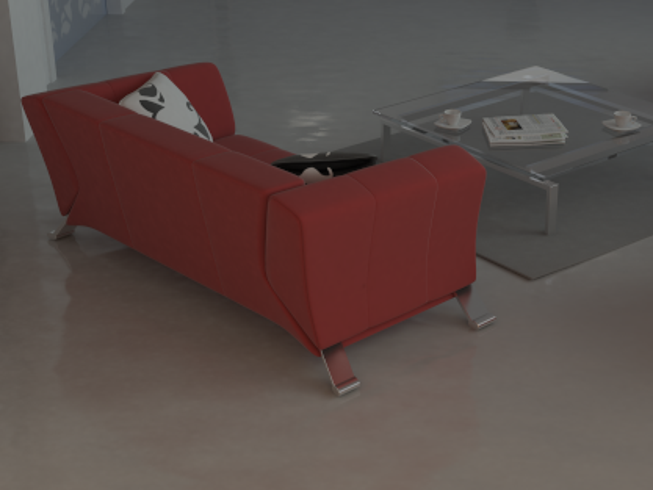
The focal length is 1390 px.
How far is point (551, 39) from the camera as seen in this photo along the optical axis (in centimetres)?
880

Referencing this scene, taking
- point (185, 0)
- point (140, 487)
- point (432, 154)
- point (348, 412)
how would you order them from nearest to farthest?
point (140, 487) < point (348, 412) < point (432, 154) < point (185, 0)

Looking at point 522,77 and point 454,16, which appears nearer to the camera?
point 522,77

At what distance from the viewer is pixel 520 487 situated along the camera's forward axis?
433cm

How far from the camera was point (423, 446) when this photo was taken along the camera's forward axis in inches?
179

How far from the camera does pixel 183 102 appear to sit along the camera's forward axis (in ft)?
19.4

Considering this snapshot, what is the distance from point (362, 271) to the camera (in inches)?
193

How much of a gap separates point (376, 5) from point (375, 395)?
208 inches

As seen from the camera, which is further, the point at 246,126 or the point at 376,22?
the point at 376,22

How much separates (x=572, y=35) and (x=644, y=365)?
4.27 m

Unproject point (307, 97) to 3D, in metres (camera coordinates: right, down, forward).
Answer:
(-0.11, -0.83, 7.87)

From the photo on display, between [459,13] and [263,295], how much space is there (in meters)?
4.89

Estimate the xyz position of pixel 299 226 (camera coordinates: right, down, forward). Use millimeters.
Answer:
(-88, -61, 4577)

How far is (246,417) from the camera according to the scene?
4748 mm

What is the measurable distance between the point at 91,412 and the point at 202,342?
609 mm

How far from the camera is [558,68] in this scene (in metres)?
8.27

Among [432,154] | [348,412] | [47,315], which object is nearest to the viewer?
[348,412]

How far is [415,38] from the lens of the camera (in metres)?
8.90

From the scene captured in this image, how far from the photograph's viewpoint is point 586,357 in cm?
508

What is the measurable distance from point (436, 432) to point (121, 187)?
5.47 ft

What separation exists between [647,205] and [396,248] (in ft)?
5.98

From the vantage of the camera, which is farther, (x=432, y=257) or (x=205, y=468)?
(x=432, y=257)

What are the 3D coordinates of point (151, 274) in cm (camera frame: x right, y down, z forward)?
(-73, 13, 580)
